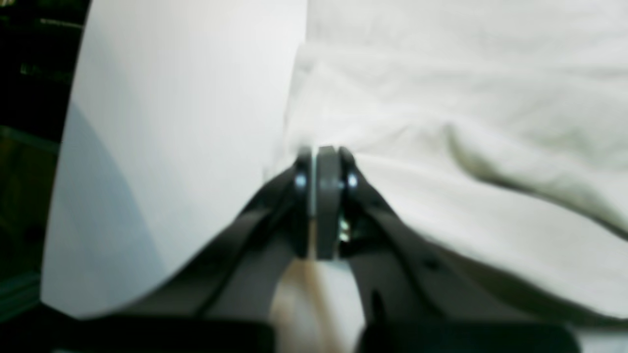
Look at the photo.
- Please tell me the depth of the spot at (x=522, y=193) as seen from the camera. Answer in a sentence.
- It's 0.21 metres away.
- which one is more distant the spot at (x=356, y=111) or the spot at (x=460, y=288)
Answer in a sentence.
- It would be the spot at (x=356, y=111).
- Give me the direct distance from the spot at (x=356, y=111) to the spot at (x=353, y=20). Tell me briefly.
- roughly 0.08 metres
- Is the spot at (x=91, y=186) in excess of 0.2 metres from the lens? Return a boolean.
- true
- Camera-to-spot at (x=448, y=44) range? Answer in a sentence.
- Its depth is about 0.21 metres.
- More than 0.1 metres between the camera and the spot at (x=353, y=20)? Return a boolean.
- true
